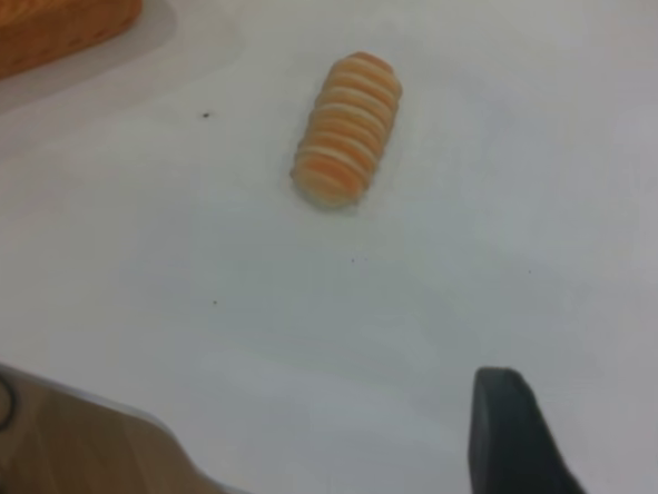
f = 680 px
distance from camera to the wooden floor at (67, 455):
1.254 m
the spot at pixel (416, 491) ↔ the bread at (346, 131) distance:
0.253 m
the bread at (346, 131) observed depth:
0.501 m
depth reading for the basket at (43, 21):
0.507 m
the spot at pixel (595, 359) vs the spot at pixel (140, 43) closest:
the spot at pixel (595, 359)
